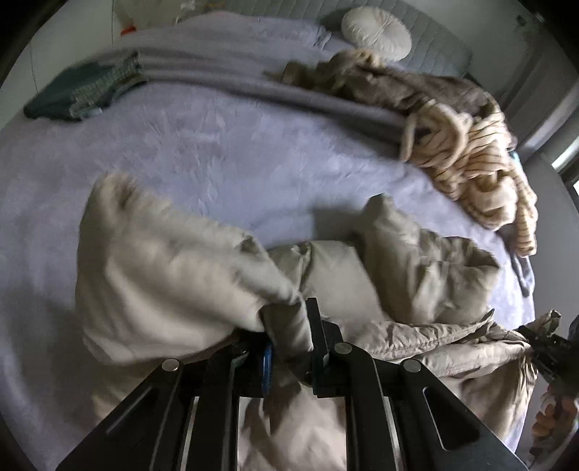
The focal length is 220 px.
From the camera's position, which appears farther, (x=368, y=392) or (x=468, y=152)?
(x=468, y=152)

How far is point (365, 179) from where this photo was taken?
0.326 metres

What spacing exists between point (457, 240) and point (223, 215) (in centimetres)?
32.5

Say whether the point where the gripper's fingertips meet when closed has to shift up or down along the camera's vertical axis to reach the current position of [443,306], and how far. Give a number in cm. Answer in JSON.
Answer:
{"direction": "down", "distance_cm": 3.5}

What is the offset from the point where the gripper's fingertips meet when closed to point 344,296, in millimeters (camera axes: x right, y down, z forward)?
(48, 10, 59)

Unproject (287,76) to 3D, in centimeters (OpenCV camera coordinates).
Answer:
(-0.7, -36.0, 37.5)

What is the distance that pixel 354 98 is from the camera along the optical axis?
0.328 meters

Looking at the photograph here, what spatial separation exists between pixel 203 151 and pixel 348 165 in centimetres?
21.7

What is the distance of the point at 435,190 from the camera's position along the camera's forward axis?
402mm

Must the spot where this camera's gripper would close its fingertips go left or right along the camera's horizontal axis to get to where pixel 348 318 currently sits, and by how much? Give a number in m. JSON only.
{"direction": "right", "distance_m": 0.051}

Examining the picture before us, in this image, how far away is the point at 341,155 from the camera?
337mm

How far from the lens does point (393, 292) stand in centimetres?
20.3

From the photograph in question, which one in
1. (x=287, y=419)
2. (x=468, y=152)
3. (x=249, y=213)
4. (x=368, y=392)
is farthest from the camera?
(x=468, y=152)

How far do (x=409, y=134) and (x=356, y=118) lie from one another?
0.359 ft

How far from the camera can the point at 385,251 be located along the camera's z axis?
0.205 metres

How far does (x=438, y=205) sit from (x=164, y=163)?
48.3cm

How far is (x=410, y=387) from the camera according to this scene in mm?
53

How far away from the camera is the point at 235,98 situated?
336 millimetres

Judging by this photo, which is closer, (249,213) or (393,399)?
(393,399)

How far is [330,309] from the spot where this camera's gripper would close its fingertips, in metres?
0.065

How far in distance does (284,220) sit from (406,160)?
29.6cm

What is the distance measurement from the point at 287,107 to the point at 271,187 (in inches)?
8.43

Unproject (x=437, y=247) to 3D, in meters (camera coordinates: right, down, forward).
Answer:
(0.197, 0.003, 0.253)

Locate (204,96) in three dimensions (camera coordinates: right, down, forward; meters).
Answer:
(-0.158, -0.273, 0.319)

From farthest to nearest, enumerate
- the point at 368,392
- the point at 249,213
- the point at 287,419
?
the point at 249,213 → the point at 287,419 → the point at 368,392

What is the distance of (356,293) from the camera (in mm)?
195

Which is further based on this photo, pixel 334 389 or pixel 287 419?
pixel 287 419
